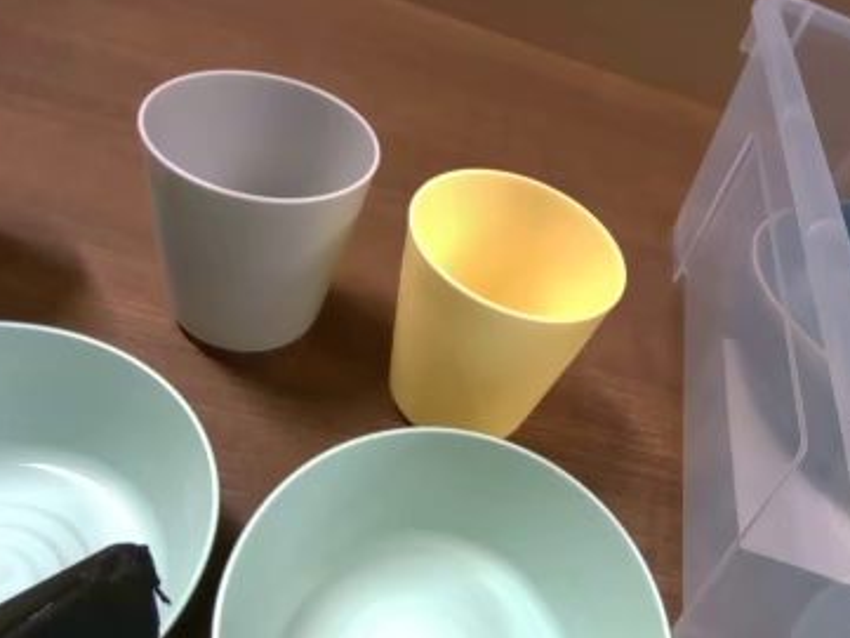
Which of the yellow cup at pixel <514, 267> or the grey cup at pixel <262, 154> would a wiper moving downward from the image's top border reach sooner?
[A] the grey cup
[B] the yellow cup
A
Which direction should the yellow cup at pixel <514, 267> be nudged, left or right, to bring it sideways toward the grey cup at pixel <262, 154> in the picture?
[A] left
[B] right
A
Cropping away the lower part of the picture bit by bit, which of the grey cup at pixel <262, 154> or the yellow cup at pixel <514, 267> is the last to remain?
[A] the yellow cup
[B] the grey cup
B
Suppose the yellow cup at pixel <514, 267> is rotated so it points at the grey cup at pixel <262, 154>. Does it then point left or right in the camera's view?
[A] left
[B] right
A
